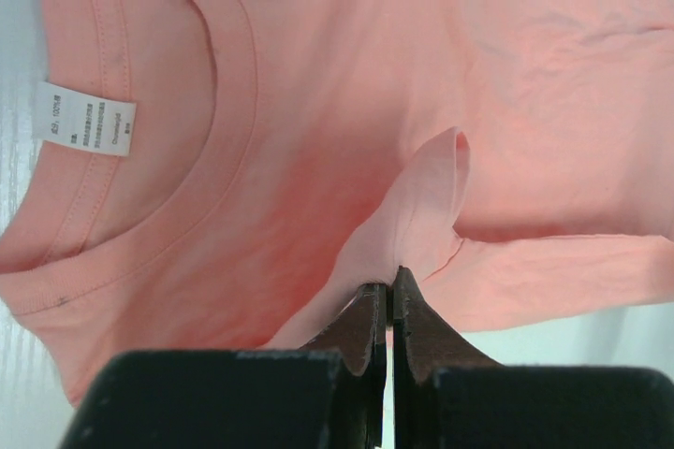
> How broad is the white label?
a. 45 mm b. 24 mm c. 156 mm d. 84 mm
b
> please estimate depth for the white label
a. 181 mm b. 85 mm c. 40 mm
a
